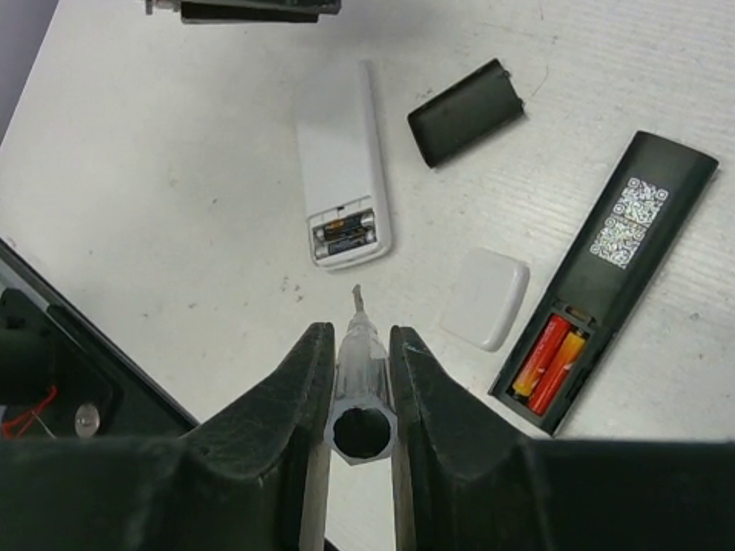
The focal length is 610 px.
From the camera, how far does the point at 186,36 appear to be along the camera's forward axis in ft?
1.638

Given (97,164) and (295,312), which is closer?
(295,312)

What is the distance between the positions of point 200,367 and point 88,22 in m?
0.381

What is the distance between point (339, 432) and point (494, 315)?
0.727 ft

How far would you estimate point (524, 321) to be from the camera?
1.029 feet

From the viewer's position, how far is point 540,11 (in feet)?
1.097

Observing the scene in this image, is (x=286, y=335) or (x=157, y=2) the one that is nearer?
(x=157, y=2)

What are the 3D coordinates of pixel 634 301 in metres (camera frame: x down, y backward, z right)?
(0.012, -0.278, 0.124)

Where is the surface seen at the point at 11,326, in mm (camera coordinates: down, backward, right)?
(46, -554, -327)

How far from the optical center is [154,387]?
1.507 ft

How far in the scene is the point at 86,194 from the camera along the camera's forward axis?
1.775ft

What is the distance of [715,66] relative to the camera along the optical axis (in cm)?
28.2

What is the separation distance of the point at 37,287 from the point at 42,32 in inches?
12.66

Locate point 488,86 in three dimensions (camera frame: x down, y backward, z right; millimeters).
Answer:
(-107, -340, 69)

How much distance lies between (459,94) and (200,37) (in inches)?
9.99

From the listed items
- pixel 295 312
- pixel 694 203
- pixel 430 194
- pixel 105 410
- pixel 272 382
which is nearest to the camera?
pixel 272 382

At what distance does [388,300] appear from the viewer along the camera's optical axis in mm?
358

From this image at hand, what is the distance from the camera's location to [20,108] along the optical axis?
0.629 metres

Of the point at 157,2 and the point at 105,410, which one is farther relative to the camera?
the point at 105,410

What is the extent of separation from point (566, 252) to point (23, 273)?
506 millimetres

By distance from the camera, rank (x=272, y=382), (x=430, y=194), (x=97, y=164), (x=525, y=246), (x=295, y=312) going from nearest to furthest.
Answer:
(x=272, y=382)
(x=525, y=246)
(x=430, y=194)
(x=295, y=312)
(x=97, y=164)

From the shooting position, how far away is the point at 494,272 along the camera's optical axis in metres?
0.322

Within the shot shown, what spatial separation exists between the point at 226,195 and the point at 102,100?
0.666ft
